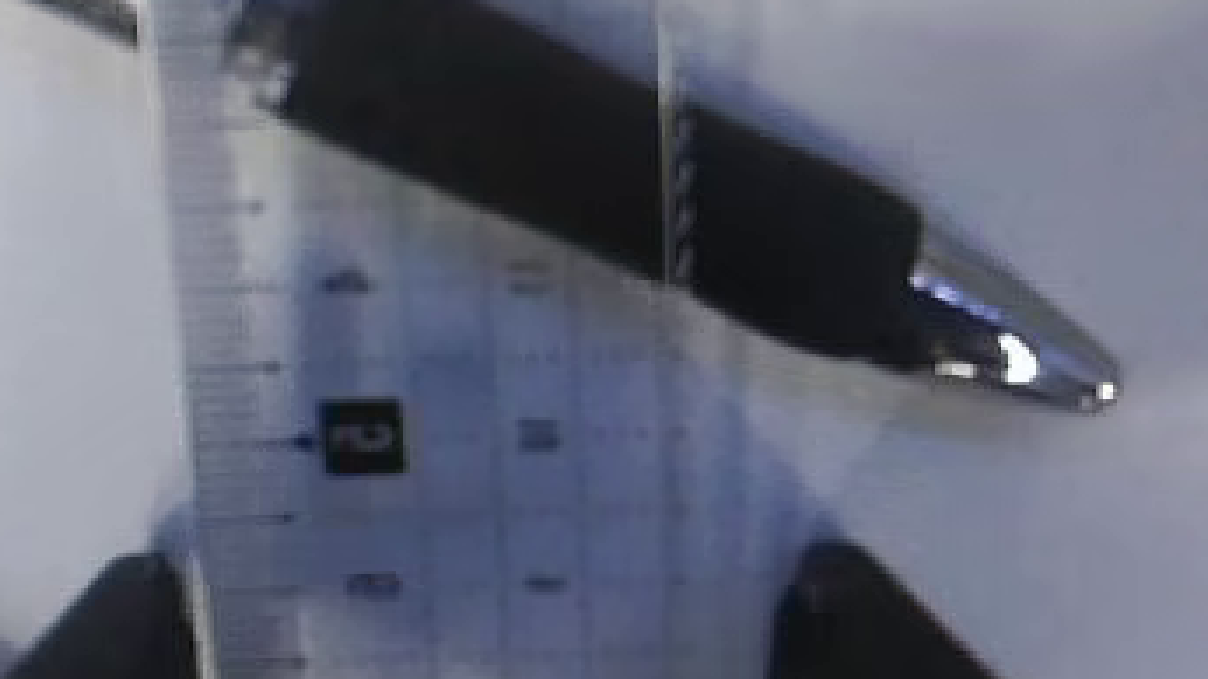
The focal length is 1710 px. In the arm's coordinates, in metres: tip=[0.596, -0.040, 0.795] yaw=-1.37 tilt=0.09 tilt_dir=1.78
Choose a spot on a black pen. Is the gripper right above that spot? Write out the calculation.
Black pen: at (554, 131)
Spot straight below the gripper: (468, 596)
Gap right in the picture ≈ 0.006 m
Gap up in the picture ≈ 0.038 m
Picture right, in the arm's axes = (cos(yaw), sin(yaw)) = (cos(-1.37), sin(-1.37)) = (0.199, -0.980)
Picture up, in the arm's axes = (-sin(yaw), cos(yaw)) = (0.980, 0.199)
Move = gap right · picture right + gap up · picture up = 0.006 · (0.199, -0.980) + 0.038 · (0.980, 0.199) = (0.038, 0.002) m
New position = tip + move = (0.596, -0.040) + (0.038, 0.002) = (0.634, -0.038) m
Length of the move = √(0.038² + 0.002²) = 0.038 m
Lined up (within 0.02 m)? 0.038 ≥ 0.02, so no
